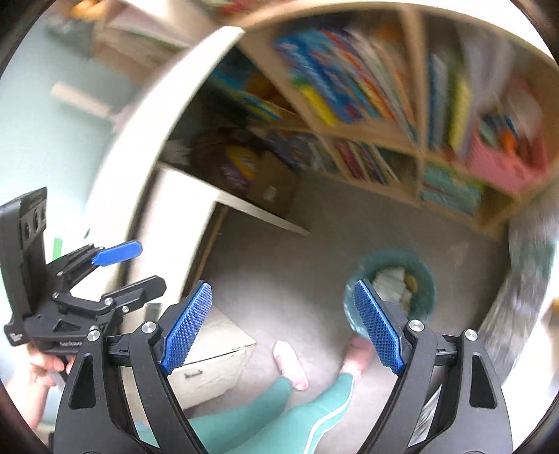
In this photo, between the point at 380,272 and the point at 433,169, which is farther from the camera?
the point at 380,272

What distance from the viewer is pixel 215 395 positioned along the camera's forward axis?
2.549 ft

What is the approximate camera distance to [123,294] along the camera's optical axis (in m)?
0.114

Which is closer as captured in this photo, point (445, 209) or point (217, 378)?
point (445, 209)

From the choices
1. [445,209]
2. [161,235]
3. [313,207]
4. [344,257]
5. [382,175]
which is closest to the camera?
[161,235]

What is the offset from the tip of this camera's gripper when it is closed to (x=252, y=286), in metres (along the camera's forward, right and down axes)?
(0.874, -0.146, 0.249)

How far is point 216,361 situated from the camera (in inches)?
26.97

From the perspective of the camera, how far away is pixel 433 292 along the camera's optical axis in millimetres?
421

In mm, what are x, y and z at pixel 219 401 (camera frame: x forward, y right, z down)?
(942, -381, 1051)

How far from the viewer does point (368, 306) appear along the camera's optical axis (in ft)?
0.302

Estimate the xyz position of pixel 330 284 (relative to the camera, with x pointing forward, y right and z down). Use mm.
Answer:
(822, 191, 225)

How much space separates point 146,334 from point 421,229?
84.6cm

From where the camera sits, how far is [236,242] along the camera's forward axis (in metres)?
1.115

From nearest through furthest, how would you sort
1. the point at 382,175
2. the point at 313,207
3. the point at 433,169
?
the point at 433,169
the point at 382,175
the point at 313,207

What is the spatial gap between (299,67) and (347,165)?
437 millimetres

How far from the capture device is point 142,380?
0.142 ft

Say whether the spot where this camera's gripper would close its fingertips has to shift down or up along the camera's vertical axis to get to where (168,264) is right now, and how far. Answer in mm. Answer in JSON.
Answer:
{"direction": "down", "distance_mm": 31}

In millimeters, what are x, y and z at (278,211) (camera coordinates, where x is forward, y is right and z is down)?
(924, -17, -72)

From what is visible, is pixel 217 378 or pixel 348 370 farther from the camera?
pixel 217 378

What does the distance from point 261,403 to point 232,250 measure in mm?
776

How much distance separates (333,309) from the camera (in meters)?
0.792

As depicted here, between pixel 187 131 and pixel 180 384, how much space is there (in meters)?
0.875

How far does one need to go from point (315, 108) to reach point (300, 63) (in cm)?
14.1

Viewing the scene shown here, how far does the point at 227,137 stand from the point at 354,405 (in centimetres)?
118.0

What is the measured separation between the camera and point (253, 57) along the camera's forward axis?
0.320 metres

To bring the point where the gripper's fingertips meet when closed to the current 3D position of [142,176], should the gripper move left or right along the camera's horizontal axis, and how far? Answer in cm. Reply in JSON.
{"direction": "left", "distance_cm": 17.6}

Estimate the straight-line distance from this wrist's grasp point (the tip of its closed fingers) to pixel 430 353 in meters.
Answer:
0.093
